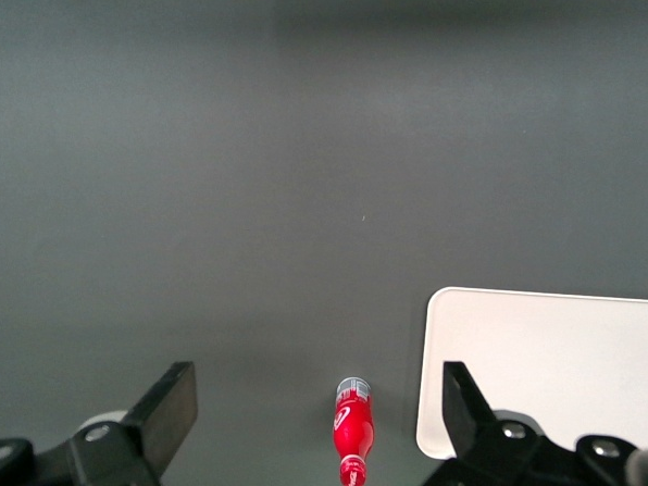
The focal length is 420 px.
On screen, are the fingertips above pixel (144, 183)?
No
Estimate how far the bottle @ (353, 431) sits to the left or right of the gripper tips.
24 mm to the right
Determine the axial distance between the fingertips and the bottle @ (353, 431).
Approximately 331 mm
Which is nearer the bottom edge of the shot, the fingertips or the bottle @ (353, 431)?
The bottle @ (353, 431)
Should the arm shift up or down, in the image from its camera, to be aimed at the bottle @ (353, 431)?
Down
